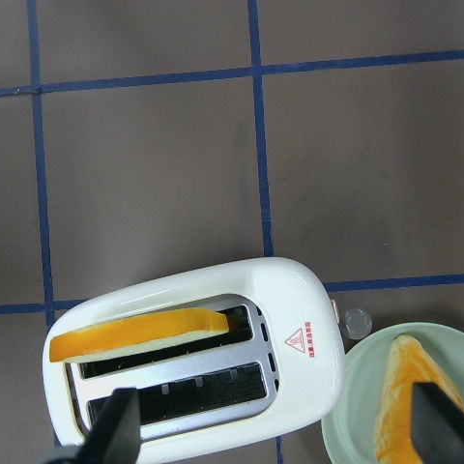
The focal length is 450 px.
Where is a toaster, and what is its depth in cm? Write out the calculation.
Position in the image: (257, 382)
Endpoints: (46, 397), (338, 330)
Size in the image = sqrt((338 - 46)^2 + (397 - 330)^2) = 300 px
Actual size ≈ 22.0 cm
Distance = focal length * actual size / size in the image = 450 * 22.0 / 300 = 33.0 cm
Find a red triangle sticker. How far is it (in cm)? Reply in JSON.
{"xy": [296, 340], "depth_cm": 32.0}
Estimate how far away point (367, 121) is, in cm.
48.5
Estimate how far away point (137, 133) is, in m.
0.491
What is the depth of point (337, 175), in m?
0.486
